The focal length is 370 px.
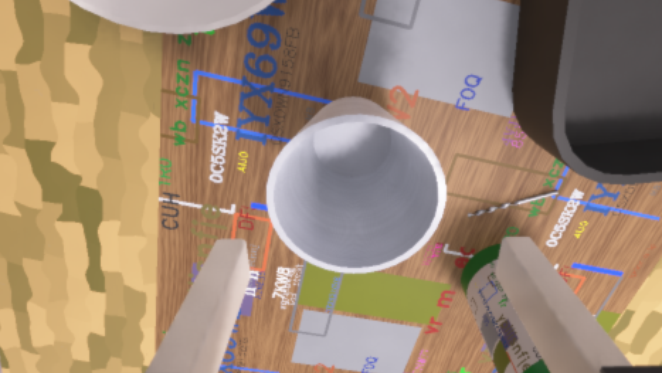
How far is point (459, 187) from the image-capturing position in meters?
0.24

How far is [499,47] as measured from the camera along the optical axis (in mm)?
200

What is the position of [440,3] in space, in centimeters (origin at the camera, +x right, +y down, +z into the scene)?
(5.8, -9.7, 19.1)

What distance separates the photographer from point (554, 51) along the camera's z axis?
0.528 ft

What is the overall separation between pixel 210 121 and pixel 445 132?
14.1 centimetres

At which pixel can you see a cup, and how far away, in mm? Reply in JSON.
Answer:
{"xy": [356, 189], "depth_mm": 223}

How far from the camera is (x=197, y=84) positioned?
215 mm

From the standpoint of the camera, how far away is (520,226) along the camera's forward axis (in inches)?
9.88

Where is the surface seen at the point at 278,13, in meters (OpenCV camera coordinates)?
(-0.027, -0.092, 0.197)

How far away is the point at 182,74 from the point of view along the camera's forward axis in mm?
213

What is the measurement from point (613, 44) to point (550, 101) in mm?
69

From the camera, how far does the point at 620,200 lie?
0.24 meters

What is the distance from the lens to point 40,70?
21.5 cm
